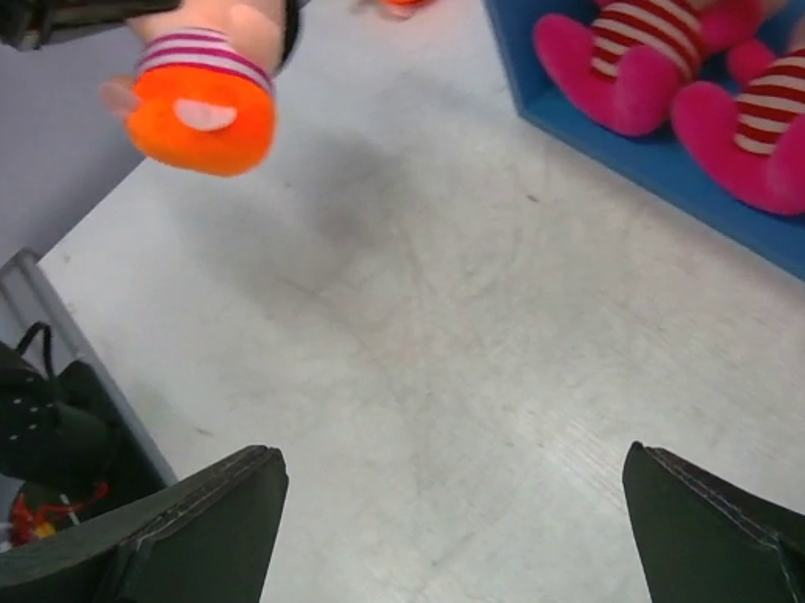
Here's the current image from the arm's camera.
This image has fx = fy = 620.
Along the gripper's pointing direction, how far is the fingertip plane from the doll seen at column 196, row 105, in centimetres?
~25.0 centimetres.
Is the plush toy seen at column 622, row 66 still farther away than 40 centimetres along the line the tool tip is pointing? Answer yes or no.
No.
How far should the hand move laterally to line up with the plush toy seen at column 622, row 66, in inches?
4.3 inches right.
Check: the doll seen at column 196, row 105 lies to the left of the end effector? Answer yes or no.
Yes.
